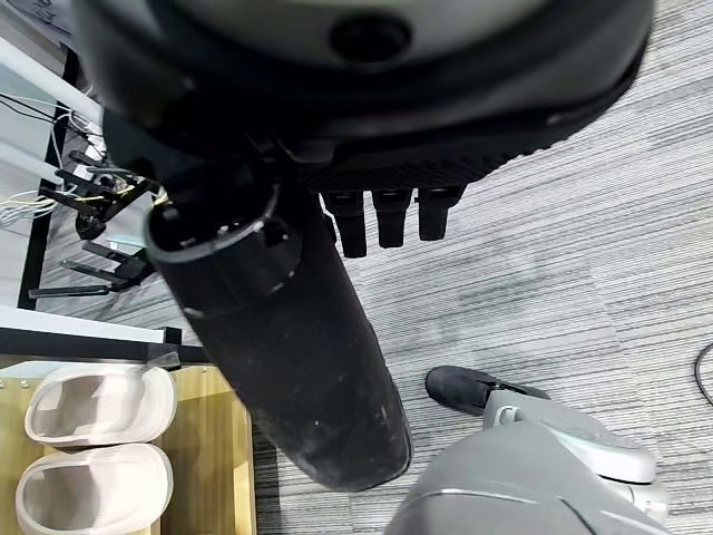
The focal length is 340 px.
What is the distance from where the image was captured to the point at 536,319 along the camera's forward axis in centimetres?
57.2

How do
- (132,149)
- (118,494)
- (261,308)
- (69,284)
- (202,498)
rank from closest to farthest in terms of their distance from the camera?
(132,149)
(261,308)
(118,494)
(202,498)
(69,284)

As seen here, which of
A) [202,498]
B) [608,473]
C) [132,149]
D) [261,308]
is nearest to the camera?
[132,149]

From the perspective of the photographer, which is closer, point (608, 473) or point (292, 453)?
point (292, 453)

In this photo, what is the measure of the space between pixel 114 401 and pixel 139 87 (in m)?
0.486

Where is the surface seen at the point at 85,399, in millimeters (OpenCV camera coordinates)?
(-341, 156, 426)

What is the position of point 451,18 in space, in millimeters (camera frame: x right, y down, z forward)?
(12, -33, 43)

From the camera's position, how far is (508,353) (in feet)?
1.881

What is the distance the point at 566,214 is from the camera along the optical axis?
0.599m

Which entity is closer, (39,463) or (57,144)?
(39,463)

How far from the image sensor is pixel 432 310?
63.6 cm

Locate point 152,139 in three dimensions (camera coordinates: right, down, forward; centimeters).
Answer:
(-3.6, -2.4, 6.0)

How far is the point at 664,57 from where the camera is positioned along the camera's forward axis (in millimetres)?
600

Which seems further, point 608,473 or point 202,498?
point 202,498

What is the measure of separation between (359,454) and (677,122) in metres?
0.780

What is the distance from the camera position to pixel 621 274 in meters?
0.548

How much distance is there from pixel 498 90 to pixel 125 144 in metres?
0.065

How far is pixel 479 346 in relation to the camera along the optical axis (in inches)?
23.33

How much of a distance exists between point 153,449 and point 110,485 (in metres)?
0.061

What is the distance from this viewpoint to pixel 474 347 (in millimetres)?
595

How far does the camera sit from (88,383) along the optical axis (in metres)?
0.430

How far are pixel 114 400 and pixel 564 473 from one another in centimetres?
47.7

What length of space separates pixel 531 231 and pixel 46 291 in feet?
4.085
